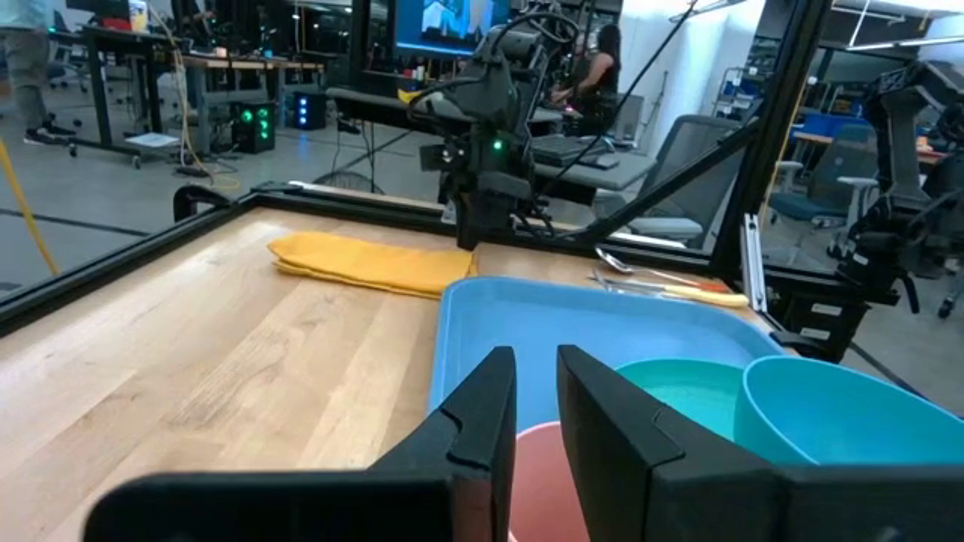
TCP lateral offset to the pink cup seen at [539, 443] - Right: 1.2 centimetres.
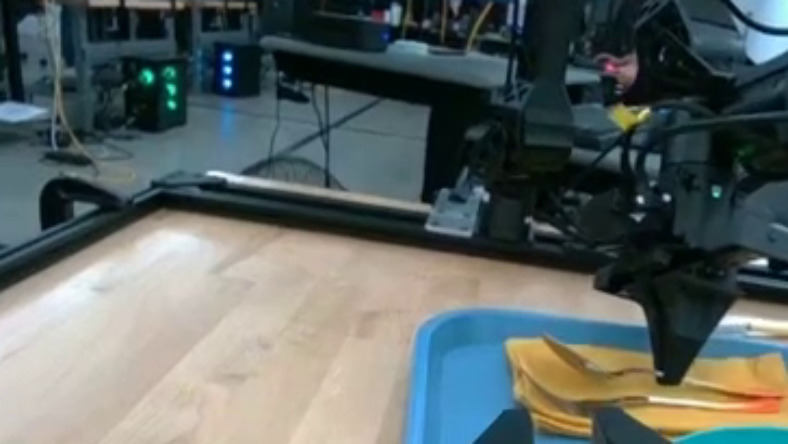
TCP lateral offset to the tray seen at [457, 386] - Left: 3.4 centimetres.
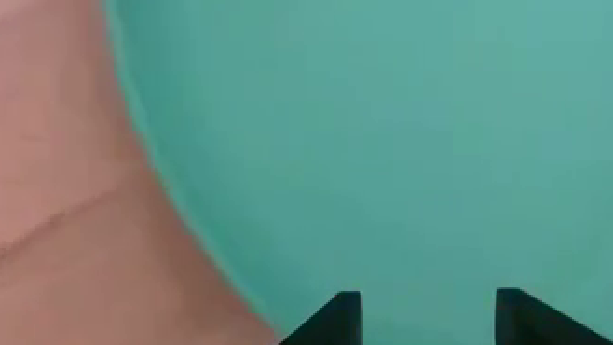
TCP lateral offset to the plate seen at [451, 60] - Right: 1.8 centimetres.
